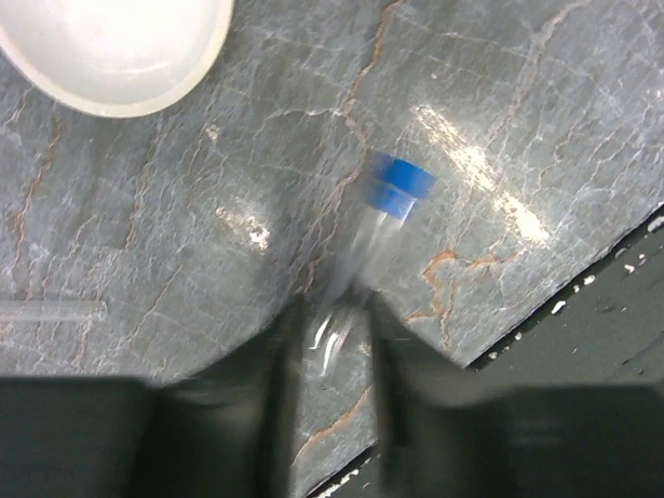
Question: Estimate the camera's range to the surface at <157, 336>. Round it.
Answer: 15 cm

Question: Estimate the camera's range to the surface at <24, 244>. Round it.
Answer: 15 cm

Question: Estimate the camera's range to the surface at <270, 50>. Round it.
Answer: 13 cm

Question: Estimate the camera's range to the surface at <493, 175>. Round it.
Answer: 14 cm

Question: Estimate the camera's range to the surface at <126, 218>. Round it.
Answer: 14 cm

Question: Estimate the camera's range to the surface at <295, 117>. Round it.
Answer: 14 cm

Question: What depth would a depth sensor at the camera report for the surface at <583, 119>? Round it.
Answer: 14 cm

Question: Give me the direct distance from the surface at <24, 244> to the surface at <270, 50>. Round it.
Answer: 11 cm

